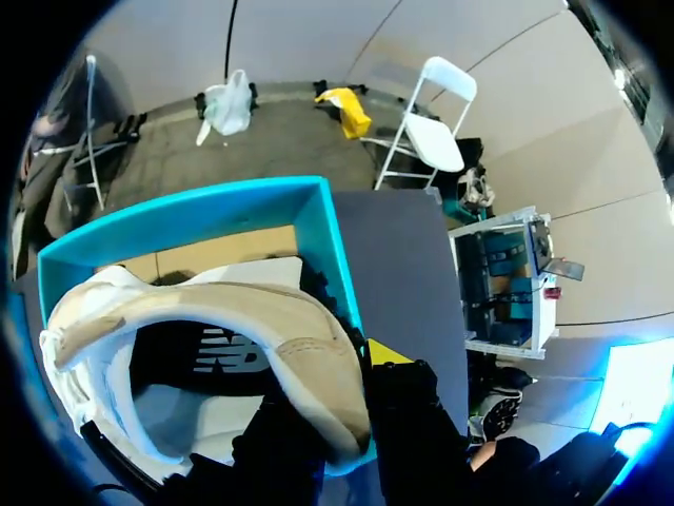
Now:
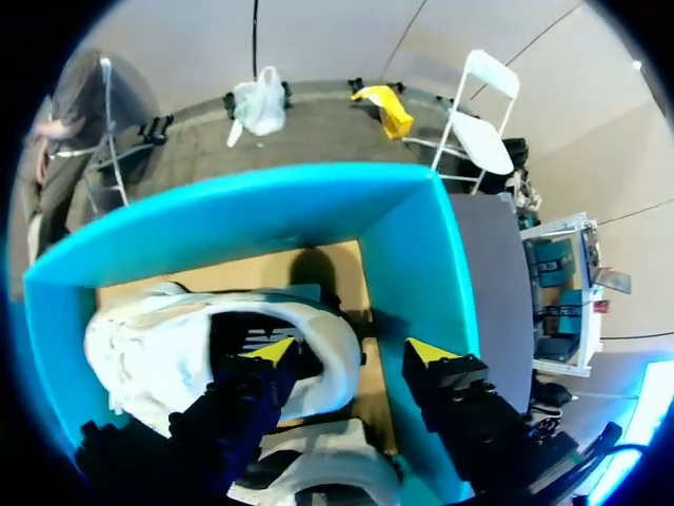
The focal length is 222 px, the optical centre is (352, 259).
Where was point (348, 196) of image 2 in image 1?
[272, 199]
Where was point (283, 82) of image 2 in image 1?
[251, 84]
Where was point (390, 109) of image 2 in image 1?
[349, 110]
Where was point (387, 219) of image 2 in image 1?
[303, 211]
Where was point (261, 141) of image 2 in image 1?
[227, 141]
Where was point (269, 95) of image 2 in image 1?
[236, 97]
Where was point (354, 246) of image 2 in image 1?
[291, 228]
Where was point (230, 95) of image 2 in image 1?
[201, 95]
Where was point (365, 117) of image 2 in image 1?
[326, 118]
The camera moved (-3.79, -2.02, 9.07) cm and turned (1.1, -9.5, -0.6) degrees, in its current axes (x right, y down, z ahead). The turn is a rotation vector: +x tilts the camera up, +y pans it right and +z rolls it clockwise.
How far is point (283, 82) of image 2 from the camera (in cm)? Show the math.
Same point in image 1: (251, 84)
Lens distortion: too large to triangulate
Depth by eye ~ 96.7 cm
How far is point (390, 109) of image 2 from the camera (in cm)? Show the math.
Same point in image 1: (349, 110)
Lens distortion: too large to triangulate
Depth by eye ~ 107.7 cm
